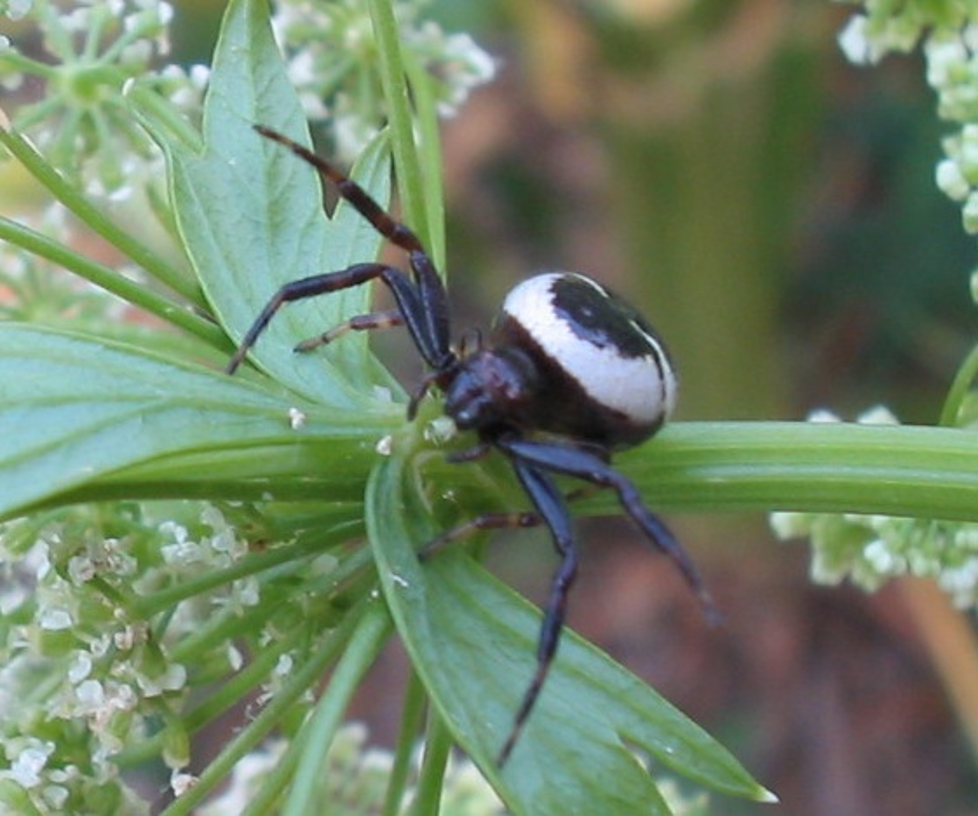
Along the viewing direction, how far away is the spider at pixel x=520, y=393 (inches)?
It's 2.9 inches away.
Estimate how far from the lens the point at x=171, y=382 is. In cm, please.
About 6.3 centimeters from the camera.
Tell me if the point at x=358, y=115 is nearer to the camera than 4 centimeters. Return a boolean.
false
